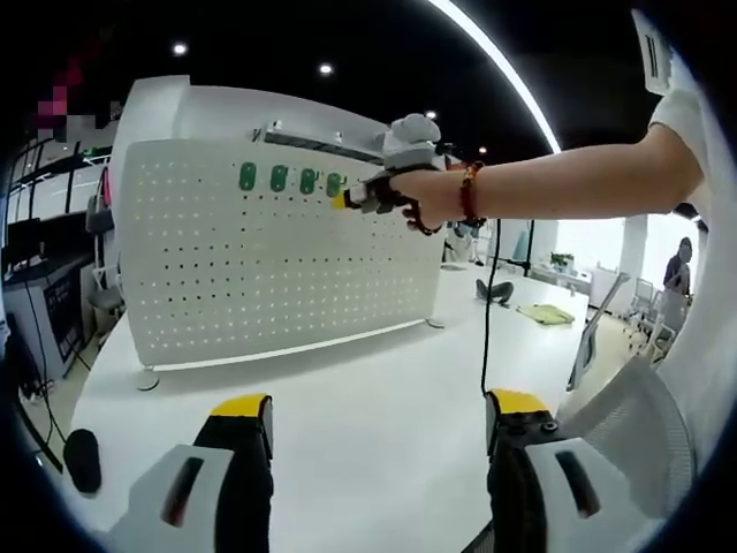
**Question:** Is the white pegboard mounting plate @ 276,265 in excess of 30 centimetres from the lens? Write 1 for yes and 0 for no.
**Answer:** 1

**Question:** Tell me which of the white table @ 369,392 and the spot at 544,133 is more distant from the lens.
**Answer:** The spot at 544,133 sits farther back.

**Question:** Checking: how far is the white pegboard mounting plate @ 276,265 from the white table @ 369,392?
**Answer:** I get 25.5 centimetres.

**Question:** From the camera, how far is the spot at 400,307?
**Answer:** The spot at 400,307 sits about 59.7 centimetres away.

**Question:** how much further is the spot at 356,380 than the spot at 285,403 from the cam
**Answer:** My estimate is 8.2 centimetres.

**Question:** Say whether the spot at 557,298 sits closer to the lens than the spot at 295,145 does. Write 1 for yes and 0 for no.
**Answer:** 1

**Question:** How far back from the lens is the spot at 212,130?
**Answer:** I'd say 180.1 centimetres.

